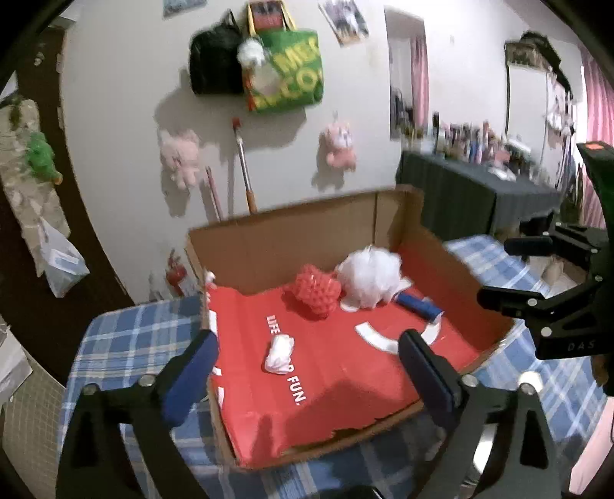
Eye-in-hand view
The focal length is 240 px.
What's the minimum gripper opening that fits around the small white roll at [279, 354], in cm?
2.9 cm.
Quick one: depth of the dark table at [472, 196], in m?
0.811 m.
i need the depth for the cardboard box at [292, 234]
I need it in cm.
34.3 cm.
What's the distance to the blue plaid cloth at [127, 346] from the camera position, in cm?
29.7 cm.
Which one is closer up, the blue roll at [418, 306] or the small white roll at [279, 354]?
The small white roll.
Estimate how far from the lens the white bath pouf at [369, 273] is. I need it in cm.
32.2 cm.
